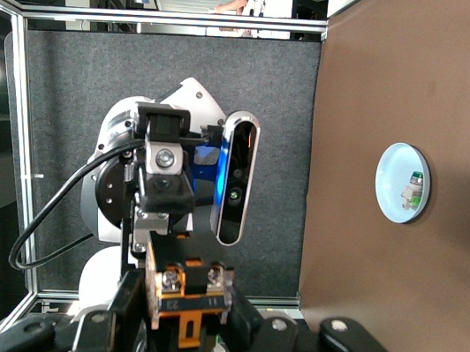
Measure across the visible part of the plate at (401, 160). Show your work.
Real size ≈ 18.1 cm
Edges: (402, 143), (402, 222)
Size in pixels = 222 - 143 = 79 px
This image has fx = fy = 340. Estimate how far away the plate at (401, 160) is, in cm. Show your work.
Distance from the camera = focal length × real size / size in pixels = 340 × 18.1 / 79 = 77.9 cm
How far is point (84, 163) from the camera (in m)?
1.477
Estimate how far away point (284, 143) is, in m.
1.445
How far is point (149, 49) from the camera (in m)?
1.402
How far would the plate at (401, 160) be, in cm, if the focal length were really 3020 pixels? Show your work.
Distance from the camera = focal length × real size / size in pixels = 3020 × 18.1 / 79 = 691.9 cm
